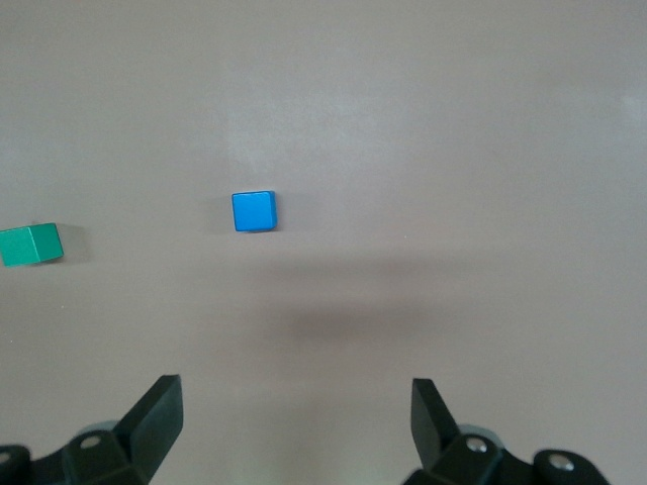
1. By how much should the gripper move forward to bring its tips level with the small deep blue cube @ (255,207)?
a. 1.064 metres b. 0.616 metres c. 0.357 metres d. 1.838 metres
c
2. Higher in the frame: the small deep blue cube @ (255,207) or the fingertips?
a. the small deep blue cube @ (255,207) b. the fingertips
a
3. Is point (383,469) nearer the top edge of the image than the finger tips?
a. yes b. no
b
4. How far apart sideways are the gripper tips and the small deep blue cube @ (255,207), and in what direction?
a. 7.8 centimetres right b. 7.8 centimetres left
b
